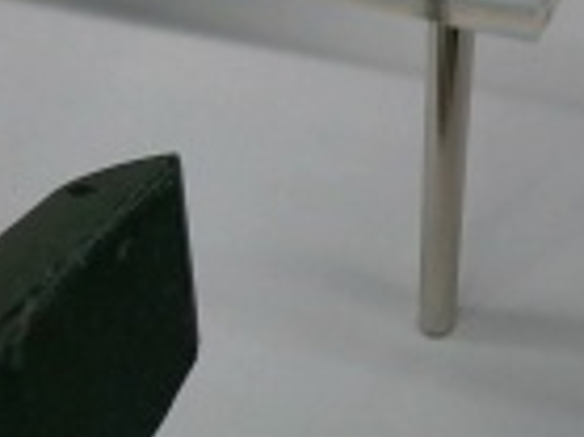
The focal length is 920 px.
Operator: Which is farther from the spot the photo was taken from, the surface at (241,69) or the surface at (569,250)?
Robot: The surface at (241,69)
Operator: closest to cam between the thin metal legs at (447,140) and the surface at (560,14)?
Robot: The thin metal legs at (447,140)
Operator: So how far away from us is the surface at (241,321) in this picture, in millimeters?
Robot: 156 mm
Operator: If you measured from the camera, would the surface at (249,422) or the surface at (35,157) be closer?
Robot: The surface at (249,422)
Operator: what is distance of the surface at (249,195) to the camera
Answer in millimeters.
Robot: 170 mm
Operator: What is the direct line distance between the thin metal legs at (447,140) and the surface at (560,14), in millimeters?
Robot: 78 mm
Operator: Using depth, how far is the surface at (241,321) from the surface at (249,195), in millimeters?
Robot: 25 mm
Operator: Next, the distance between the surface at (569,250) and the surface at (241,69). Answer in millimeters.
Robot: 77 mm
